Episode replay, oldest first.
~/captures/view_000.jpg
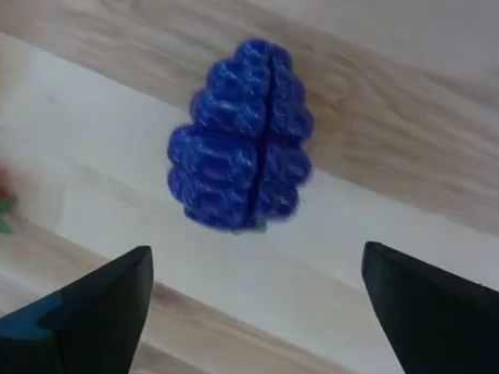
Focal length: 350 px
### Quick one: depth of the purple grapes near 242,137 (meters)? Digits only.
0.106

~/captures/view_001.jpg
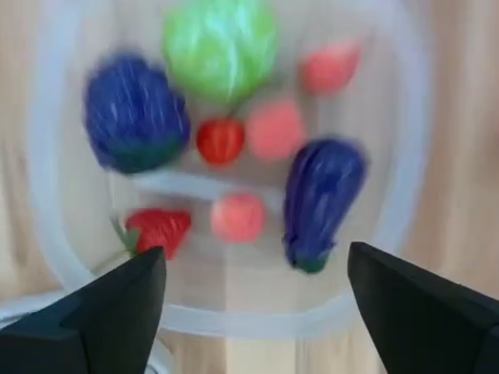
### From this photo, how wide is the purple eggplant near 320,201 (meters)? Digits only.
0.031

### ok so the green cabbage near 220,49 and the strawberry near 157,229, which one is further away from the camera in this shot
strawberry

